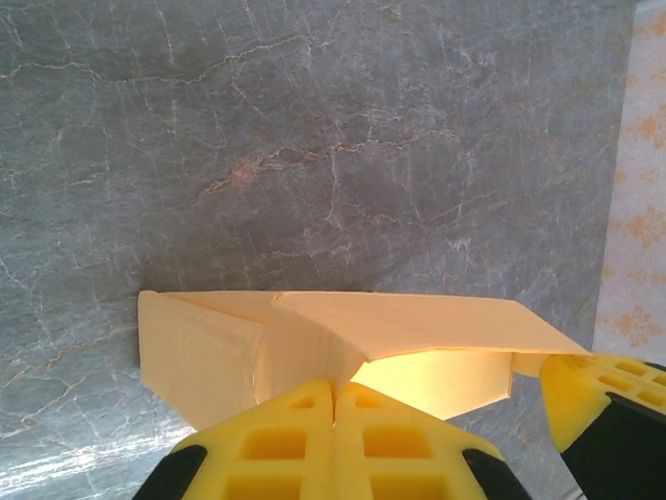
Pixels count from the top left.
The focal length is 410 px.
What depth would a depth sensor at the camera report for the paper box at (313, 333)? roughly 4.1 inches
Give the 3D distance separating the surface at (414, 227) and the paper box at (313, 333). roughly 8.5 inches
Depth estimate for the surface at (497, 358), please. roughly 8.0 inches
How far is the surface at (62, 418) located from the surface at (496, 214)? roughly 13.9 inches
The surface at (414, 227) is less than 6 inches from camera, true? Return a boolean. false
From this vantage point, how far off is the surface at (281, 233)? roughly 9.1 inches
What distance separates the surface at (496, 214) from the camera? roughly 14.8 inches
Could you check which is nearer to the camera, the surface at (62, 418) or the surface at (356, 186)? the surface at (62, 418)
